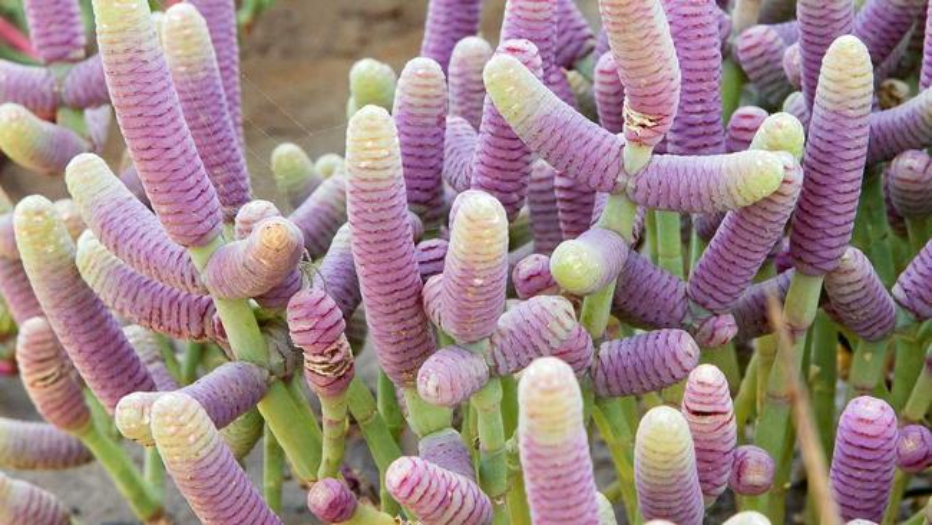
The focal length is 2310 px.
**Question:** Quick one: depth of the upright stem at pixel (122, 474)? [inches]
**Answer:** 12.8

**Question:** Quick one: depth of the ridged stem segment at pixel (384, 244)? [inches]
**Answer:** 10.0

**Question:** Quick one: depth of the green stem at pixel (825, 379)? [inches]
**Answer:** 13.3

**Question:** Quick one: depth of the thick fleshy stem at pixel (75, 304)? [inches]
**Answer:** 11.3

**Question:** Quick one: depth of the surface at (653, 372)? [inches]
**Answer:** 10.7

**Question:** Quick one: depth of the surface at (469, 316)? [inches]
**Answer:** 9.9

